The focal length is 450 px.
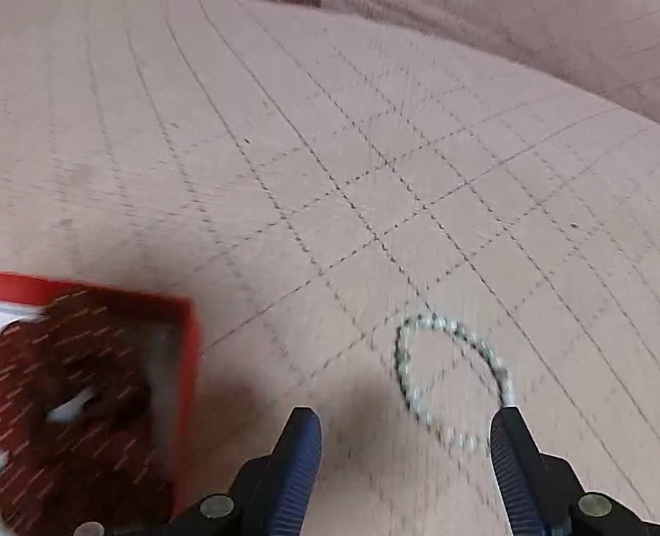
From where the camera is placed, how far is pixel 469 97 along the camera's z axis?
0.295m

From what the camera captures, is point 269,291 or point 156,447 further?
point 269,291

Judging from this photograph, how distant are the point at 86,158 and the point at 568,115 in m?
0.339

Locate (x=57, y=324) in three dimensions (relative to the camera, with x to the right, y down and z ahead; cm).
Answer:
(-10.0, 1.8, 14.1)

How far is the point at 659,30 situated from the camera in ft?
0.952

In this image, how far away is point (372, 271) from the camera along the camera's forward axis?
0.208 m

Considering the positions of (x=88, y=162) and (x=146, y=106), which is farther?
(x=146, y=106)

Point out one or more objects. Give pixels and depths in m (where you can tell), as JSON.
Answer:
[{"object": "white pearl bracelet", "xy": [402, 370]}, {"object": "dark red scrunchie", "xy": [67, 400], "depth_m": 0.136}, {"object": "red box", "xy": [190, 356], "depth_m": 0.151}]

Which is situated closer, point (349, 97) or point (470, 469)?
point (470, 469)

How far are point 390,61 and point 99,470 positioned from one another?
0.306m

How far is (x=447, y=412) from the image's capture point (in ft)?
0.581

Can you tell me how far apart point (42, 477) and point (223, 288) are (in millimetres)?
111

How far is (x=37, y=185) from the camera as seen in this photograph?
214 mm

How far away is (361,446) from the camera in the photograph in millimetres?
167

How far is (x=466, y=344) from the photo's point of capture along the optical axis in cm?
19.4

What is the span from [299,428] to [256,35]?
11.73 inches

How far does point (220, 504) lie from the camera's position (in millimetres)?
81

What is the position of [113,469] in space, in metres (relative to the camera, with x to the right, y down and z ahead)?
(-0.071, 0.061, 0.121)
